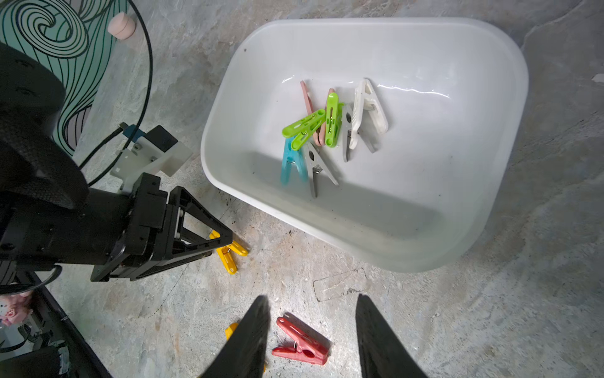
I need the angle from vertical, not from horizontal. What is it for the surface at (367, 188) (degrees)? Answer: 89°
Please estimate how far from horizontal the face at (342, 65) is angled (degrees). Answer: 77°
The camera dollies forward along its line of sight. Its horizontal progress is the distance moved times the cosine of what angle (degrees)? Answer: 64°
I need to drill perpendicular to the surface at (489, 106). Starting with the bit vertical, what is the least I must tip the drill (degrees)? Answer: 86°
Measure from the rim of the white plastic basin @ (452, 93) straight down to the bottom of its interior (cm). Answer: 6 centimeters
